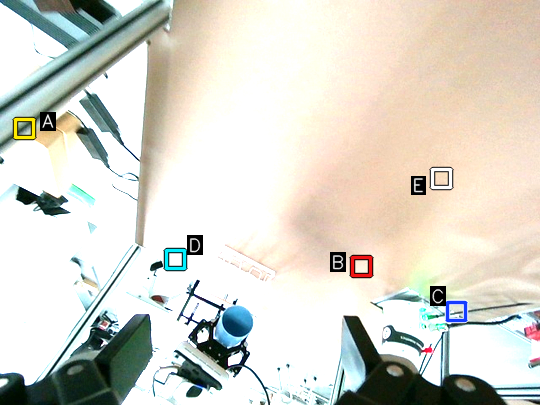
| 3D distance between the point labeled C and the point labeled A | 1200 mm |
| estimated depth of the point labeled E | 674 mm |
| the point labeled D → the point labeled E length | 1205 mm |
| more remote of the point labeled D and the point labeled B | the point labeled D |
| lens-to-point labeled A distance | 476 mm |
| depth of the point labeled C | 1040 mm |
